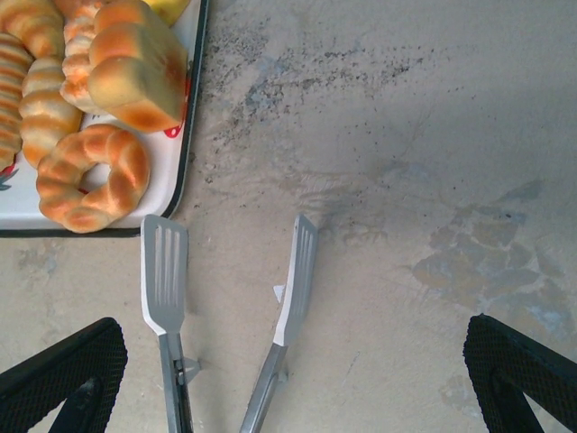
Question: Which direction, right or left, would you tug the doughnut near (109, 144) to get it nearer the middle of the image?
(1) left
(2) right
Answer: (2) right

Question: To set a cup down right next to the strawberry-print tray near (22, 220), which side of the image should it go on, right or left?
(1) right
(2) left
Answer: (2) left

Question: Turned upside down by a half turn, would the image show the strawberry-print tray near (22, 220) in its left half?
(1) no
(2) yes
Answer: (1) no

